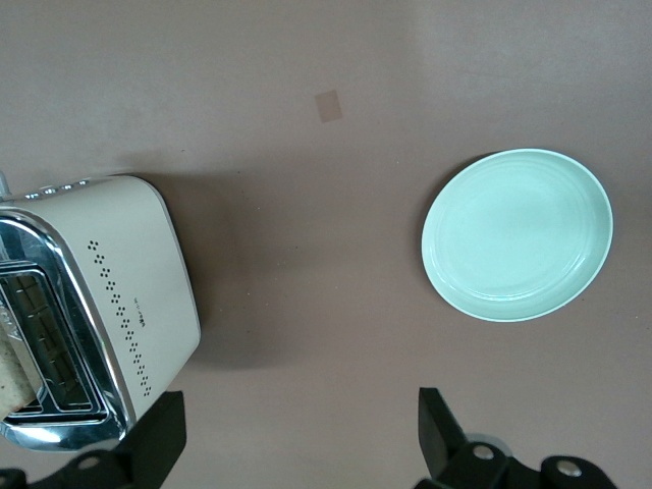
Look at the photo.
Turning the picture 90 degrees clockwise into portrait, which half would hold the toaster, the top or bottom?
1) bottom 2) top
2)
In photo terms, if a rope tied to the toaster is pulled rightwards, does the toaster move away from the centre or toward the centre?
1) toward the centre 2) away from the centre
1)
